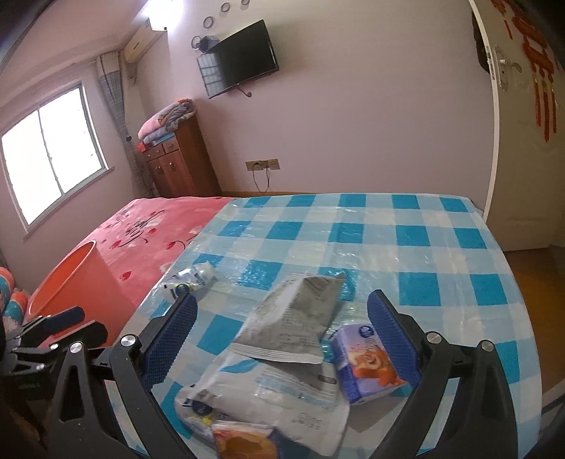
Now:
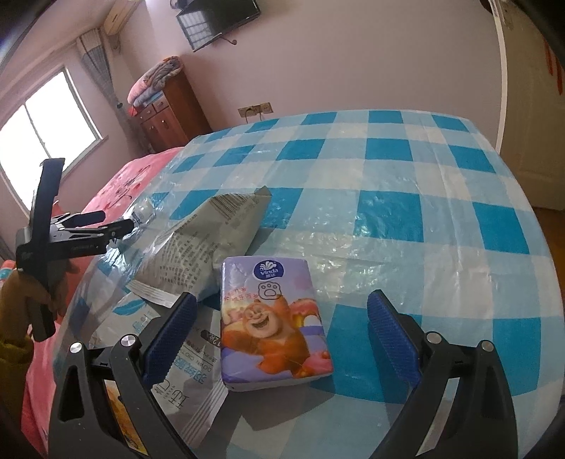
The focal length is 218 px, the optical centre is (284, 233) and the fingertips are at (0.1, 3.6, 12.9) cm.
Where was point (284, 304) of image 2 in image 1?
[380, 350]
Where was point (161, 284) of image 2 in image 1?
[280, 347]
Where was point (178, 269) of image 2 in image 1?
[303, 335]
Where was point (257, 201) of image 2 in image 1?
[337, 283]
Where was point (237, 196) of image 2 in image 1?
[323, 279]
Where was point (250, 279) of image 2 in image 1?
[359, 338]
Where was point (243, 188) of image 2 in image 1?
[309, 266]
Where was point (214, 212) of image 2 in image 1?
[308, 290]
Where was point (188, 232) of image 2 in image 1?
[296, 307]
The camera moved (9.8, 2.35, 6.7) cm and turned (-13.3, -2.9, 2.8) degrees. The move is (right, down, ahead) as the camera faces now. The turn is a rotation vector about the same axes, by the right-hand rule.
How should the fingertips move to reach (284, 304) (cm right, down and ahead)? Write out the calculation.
Match in image 1: (380, 350)
Lens distortion: too large to triangulate
Estimated depth ≈ 10.9 cm
Right of the camera ≈ 0.0 cm
Down from the camera ≈ 3.7 cm
From the fingertips = (right, down, depth) - fingertips = (0.0, 3.7, 10.9) - (0.1, 3.6, 12.9) = (-0.1, 0.1, -2.0) cm
Between the fingers? yes
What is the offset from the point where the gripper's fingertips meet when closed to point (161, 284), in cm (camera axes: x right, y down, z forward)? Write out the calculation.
Match in image 1: (280, 347)
Lens distortion: too large to triangulate
Estimated depth ≈ 13.4 cm
Right of the camera ≈ -8.8 cm
Down from the camera ≈ 3.6 cm
From the fingertips = (right, down, depth) - fingertips = (-8.8, 3.6, 13.4) - (0.1, 3.6, 12.9) = (-8.9, 0.0, 0.5) cm
Between the fingers? no
